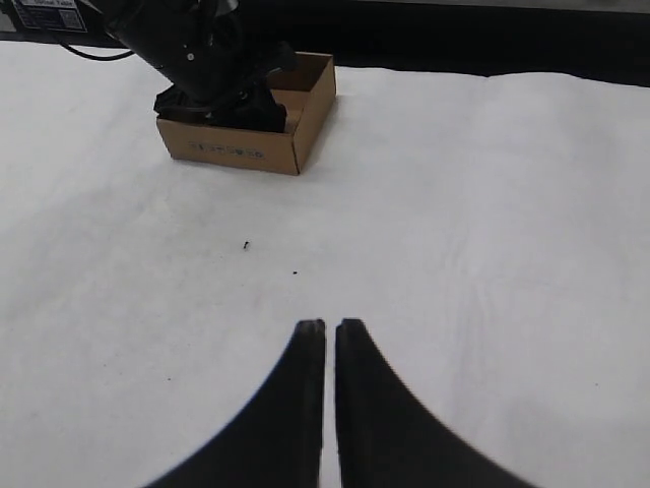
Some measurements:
The spot at pixel (623,55) to the white worktop @ (488,203), how far?
1) 31 cm 2) 16 cm 3) 9 cm
Answer: 1) 31 cm
I'm checking: the white worktop @ (488,203) further than 21 cm from the camera?
1) Yes 2) No
Answer: 1) Yes
How far off is the spot at pixel (564,181) from whoever took this picture?
1) 47 cm 2) 91 cm
Answer: 1) 47 cm
